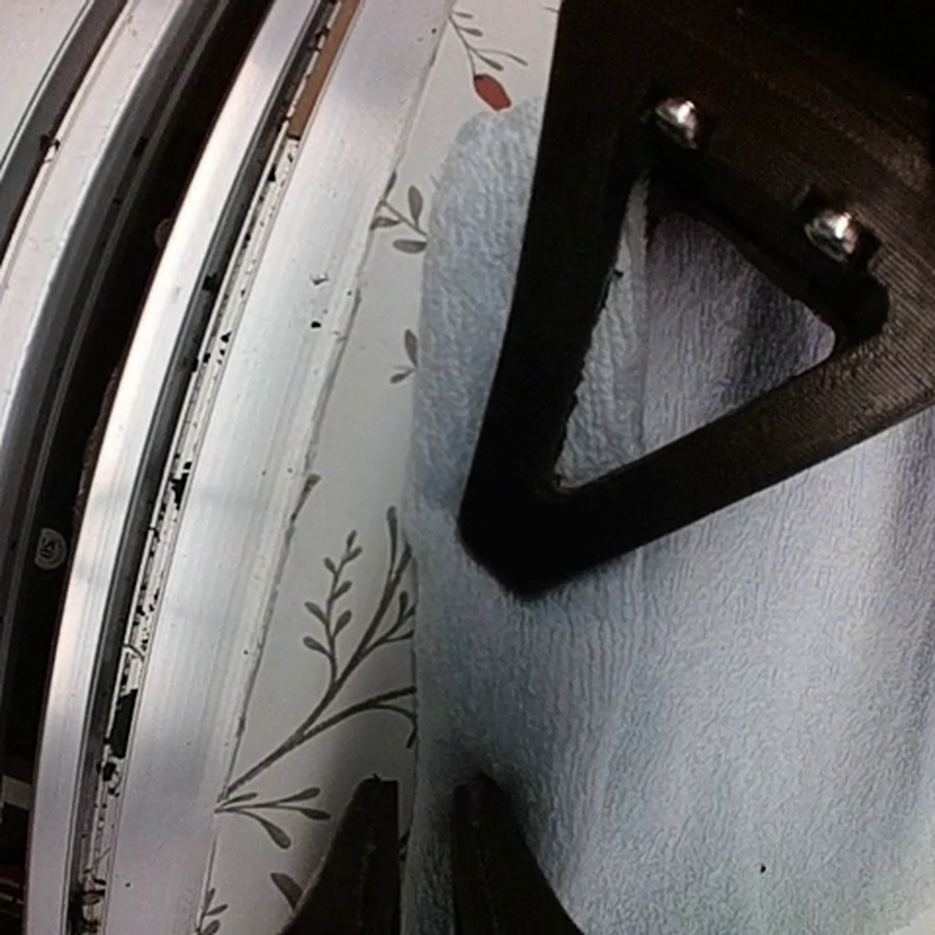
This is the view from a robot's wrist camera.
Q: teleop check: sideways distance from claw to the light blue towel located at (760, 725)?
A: For the light blue towel located at (760, 725): 0.069 meters right.
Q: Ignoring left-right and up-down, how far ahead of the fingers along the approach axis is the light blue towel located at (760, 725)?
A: Still 0.020 meters.
